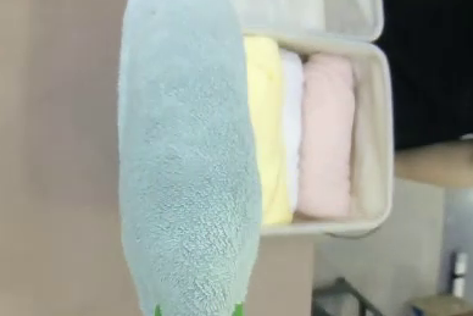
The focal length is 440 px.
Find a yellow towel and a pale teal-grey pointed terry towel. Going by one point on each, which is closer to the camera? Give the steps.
Yellow towel: at (263, 60), depth ≈ 45.6 cm
Pale teal-grey pointed terry towel: at (190, 200), depth ≈ 14.2 cm
Compare the depths: 14.2 < 45.6
Closer: pale teal-grey pointed terry towel
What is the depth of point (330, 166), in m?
0.550
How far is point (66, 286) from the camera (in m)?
0.589
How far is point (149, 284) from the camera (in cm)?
13.9
